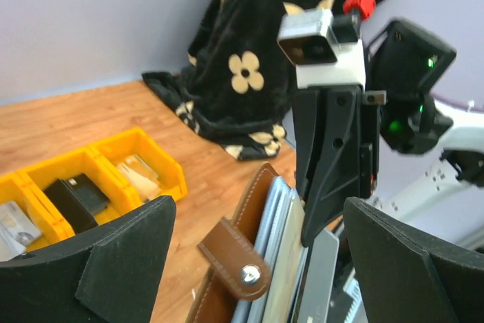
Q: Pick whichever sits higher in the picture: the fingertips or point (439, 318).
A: The fingertips
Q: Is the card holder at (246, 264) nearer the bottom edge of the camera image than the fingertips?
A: Yes
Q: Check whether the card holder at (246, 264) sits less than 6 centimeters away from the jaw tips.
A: Yes
